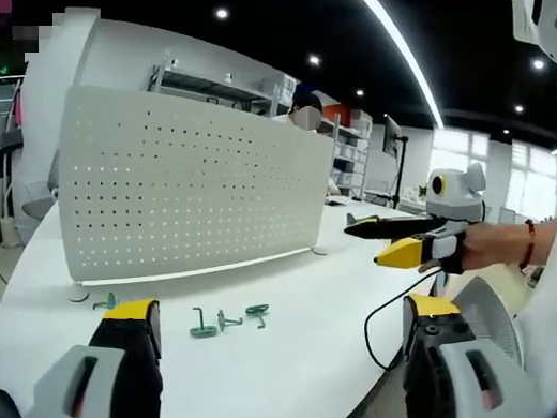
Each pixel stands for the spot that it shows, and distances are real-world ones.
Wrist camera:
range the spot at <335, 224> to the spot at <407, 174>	5142 millimetres
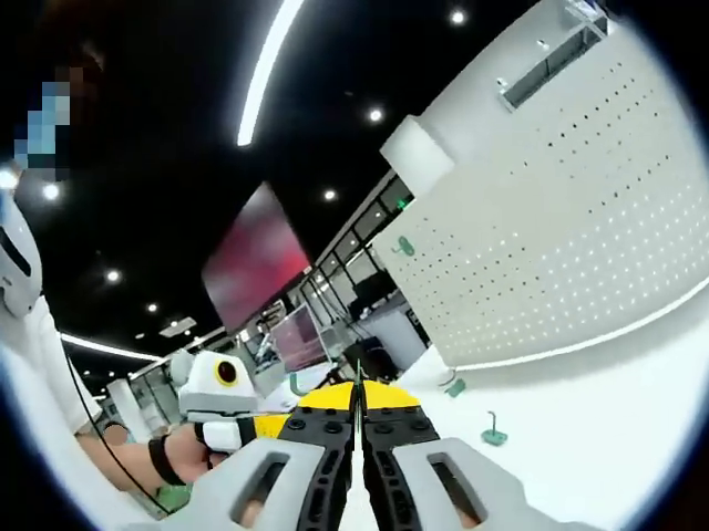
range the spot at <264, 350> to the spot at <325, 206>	3168 millimetres
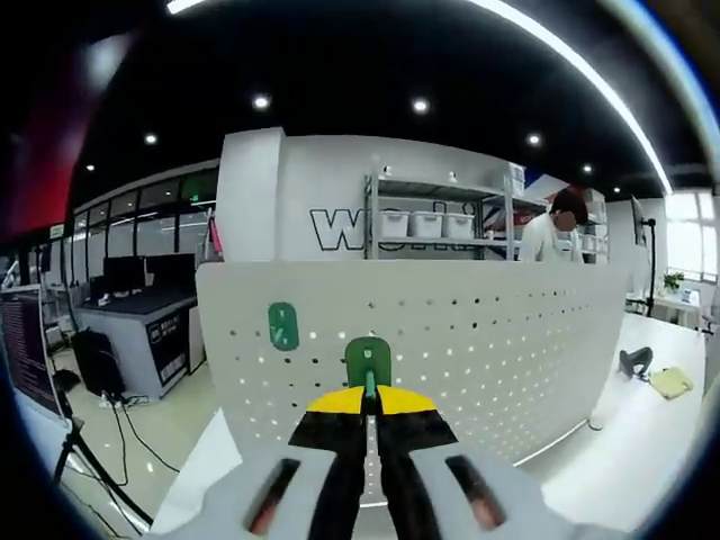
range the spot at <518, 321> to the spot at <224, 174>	2789 millimetres
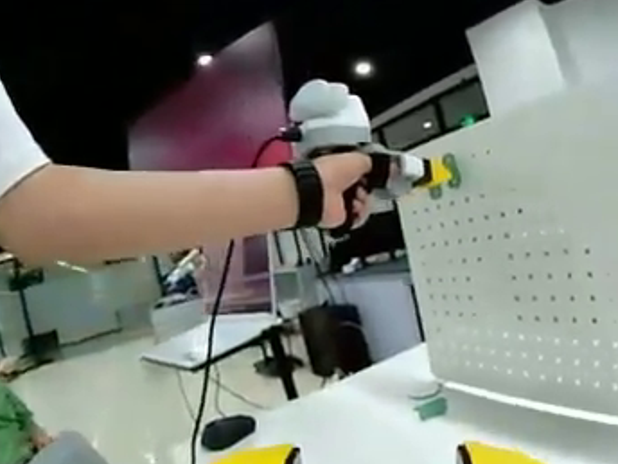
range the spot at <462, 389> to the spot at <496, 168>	340 millimetres
